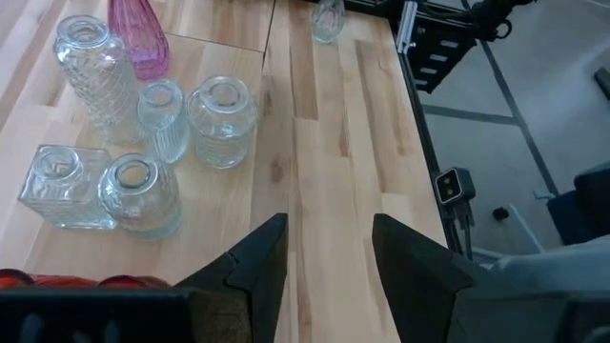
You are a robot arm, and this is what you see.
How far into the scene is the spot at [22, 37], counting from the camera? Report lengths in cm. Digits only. 42.8
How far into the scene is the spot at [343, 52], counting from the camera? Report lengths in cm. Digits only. 58.9
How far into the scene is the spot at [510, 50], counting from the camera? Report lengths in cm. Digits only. 248.3
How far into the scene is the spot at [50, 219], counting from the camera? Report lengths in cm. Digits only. 27.0
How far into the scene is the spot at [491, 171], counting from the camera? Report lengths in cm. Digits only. 175.9
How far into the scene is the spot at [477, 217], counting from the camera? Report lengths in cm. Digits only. 157.5
